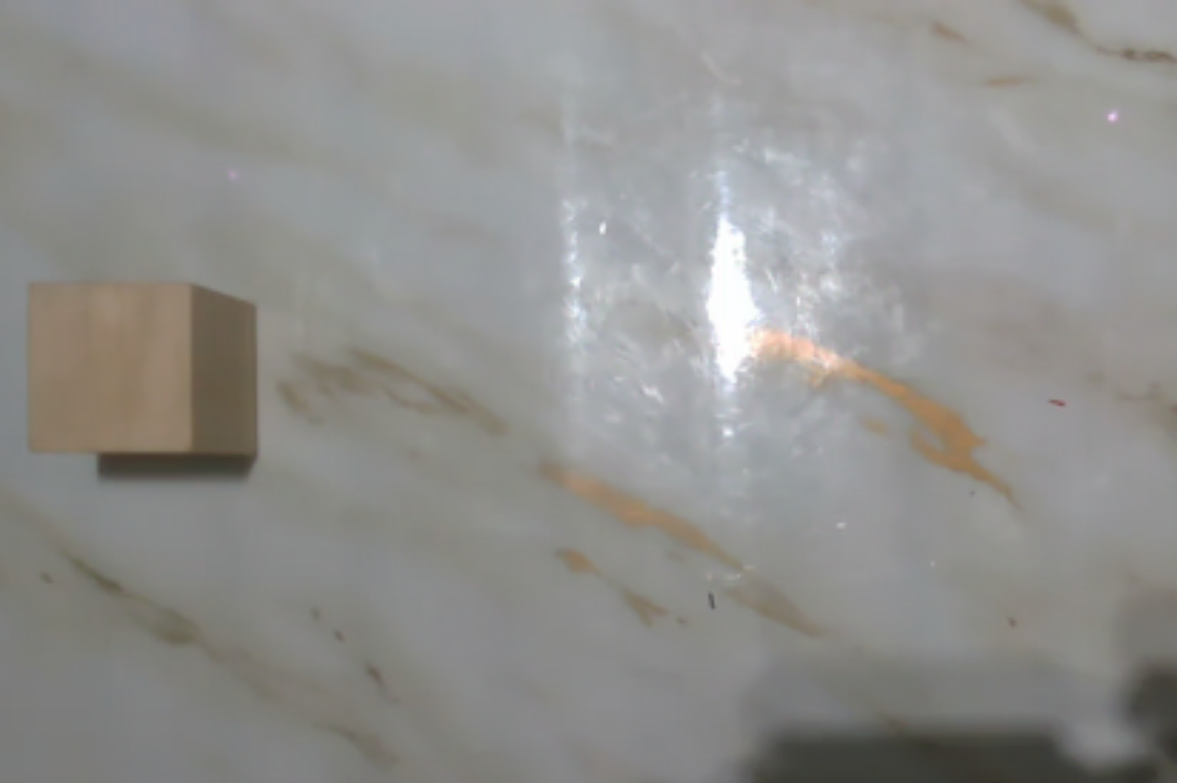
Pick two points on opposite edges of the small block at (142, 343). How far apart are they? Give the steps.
Actual span ≈ 4.9 cm
Opposite edges: (142, 284), (142, 452)
Span in the image = 452 - 284 = 168 px
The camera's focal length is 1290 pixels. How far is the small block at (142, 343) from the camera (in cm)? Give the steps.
Distance = focal length * actual span / span in the image = 1290 * 4.9 / 168 = 37.6 cm
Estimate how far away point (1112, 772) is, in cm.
42.8
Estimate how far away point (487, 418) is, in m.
0.43
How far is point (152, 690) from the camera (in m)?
0.43
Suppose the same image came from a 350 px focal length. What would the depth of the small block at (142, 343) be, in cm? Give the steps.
Distance = focal length * actual span / span in the image = 350 * 4.9 / 168 = 10.2 cm
